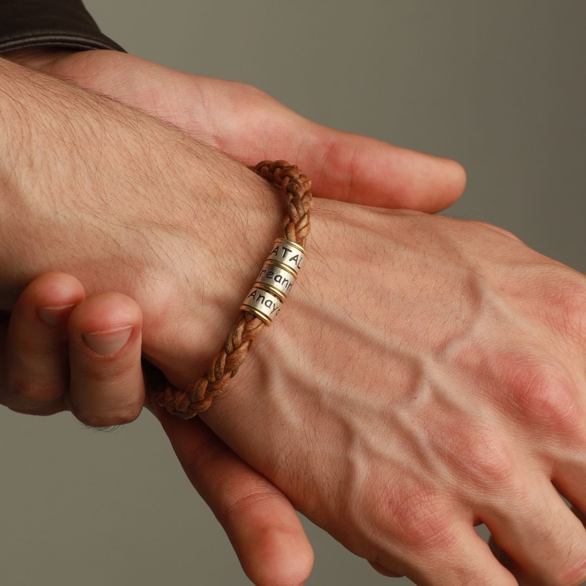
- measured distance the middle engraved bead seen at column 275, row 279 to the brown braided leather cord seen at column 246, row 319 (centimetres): 1.2
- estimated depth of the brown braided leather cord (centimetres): 27.8
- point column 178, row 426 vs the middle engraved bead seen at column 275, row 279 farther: point column 178, row 426
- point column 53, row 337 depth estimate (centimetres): 27.9
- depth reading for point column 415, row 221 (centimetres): 32.0
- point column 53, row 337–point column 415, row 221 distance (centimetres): 10.8
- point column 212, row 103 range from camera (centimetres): 35.1
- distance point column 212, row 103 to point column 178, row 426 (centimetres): 10.2
